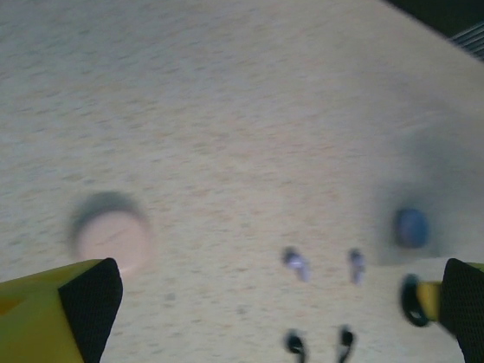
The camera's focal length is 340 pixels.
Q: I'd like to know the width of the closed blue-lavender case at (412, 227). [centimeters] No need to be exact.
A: 5
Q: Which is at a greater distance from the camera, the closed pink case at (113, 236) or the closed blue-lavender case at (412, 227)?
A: closed blue-lavender case
